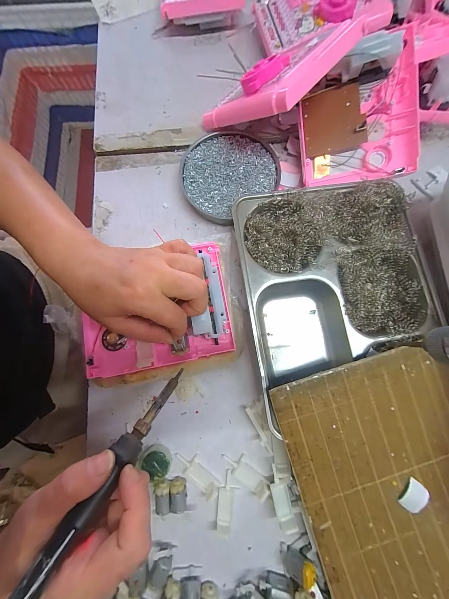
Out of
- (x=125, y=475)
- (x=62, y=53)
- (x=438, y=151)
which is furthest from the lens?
(x=62, y=53)

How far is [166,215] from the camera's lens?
1.084ft

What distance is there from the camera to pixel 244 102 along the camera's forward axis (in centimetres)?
26.3

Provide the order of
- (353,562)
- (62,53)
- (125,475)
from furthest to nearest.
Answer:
1. (62,53)
2. (353,562)
3. (125,475)

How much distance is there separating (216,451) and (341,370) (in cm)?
17.3

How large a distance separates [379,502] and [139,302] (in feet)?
1.003

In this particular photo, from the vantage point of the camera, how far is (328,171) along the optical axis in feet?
1.037

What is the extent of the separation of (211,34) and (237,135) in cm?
22.0

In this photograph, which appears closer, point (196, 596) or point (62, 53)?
point (196, 596)

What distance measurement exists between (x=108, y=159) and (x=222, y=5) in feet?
0.961

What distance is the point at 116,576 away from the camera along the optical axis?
0.126 m

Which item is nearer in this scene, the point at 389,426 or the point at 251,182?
the point at 389,426

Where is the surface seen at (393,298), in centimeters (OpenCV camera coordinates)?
(20.0, -0.2, 26.8)

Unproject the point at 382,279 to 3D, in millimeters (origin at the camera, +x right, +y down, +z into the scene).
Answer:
(187, -23, 268)

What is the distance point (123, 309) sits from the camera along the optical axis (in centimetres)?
18.9

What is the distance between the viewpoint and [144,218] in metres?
0.329

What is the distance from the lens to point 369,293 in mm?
266

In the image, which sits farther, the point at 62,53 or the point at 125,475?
the point at 62,53

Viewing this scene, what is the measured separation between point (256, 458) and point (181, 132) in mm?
460

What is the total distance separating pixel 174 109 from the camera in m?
0.352

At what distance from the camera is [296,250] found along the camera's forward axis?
0.907 feet

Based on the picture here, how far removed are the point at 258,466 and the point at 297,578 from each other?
98 mm

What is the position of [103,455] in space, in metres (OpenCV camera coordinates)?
(-0.082, 0.107, 0.155)
